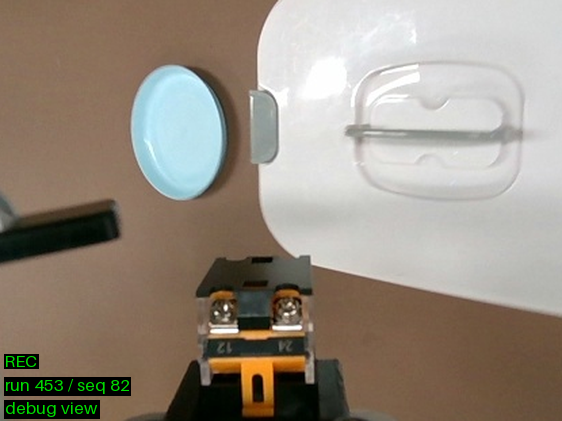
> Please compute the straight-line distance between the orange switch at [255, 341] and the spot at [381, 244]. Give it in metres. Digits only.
0.301
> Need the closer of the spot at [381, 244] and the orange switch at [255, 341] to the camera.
orange switch at [255, 341]
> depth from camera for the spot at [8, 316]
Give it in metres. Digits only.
1.175
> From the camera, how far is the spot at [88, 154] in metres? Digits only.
0.883
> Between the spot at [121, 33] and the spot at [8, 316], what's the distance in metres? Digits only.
0.730
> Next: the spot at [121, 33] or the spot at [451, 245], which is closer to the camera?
spot at [451, 245]
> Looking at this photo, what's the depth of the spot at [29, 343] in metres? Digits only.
1.136
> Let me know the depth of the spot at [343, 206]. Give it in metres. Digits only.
0.427
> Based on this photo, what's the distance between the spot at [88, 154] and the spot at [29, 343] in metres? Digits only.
0.502
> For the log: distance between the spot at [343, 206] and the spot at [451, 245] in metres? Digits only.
0.093
